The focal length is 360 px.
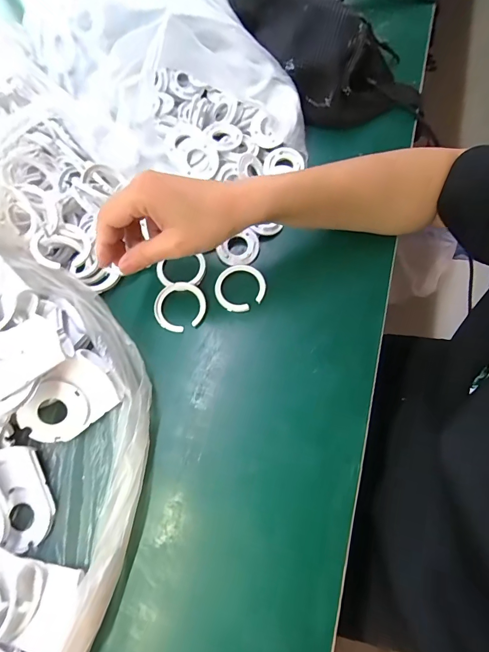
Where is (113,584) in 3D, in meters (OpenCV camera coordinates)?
(-0.099, 0.198, 0.267)

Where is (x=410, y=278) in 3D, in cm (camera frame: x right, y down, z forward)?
(50.5, -14.1, 106.3)

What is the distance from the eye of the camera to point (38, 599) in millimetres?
278

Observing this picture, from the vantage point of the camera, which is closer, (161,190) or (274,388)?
(161,190)

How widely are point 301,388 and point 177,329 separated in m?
0.136

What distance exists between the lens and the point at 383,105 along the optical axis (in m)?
0.438

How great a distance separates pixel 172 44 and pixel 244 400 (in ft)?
1.197

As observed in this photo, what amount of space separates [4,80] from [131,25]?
0.456 feet

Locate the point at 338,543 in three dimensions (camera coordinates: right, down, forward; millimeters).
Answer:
(77, 177, 277)

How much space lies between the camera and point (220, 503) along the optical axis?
297 mm

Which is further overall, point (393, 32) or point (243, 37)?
point (393, 32)

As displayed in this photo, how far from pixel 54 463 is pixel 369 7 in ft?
2.425

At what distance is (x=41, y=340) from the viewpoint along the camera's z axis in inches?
12.41

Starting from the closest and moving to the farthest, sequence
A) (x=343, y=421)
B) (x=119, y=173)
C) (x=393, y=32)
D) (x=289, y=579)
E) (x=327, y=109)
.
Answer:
(x=289, y=579)
(x=343, y=421)
(x=119, y=173)
(x=327, y=109)
(x=393, y=32)

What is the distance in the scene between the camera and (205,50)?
14.77 inches

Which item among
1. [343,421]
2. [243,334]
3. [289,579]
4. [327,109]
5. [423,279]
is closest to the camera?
[289,579]

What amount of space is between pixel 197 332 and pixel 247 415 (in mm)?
96

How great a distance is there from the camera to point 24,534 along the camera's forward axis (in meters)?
0.308

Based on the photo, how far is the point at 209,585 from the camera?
27.7cm

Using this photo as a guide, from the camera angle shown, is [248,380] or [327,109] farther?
[327,109]

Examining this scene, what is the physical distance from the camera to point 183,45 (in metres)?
0.376

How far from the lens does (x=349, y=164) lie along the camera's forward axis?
0.329m

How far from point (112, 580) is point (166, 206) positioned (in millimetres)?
287
